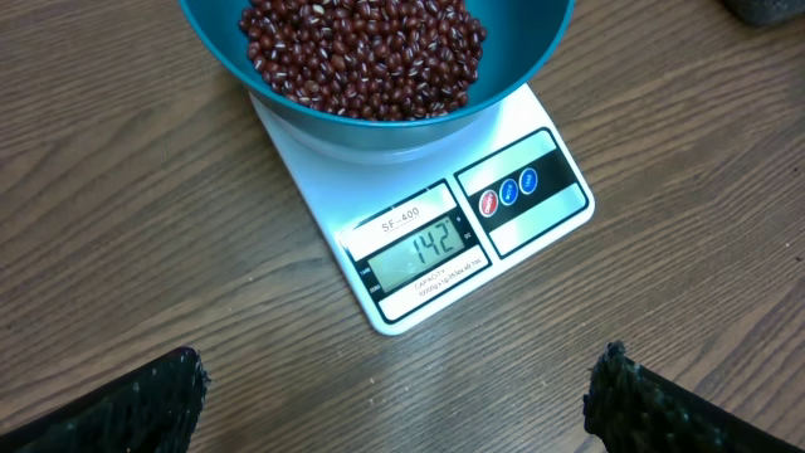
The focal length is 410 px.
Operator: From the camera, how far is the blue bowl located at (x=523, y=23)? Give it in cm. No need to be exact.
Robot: 20 cm
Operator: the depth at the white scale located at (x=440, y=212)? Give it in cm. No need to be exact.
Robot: 23 cm
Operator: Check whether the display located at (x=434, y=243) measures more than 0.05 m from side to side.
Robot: no
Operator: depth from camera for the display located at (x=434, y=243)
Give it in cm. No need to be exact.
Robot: 23 cm
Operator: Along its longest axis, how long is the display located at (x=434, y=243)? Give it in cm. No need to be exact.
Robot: 5 cm
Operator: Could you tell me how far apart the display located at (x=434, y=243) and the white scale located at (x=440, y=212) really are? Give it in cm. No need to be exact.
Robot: 2 cm
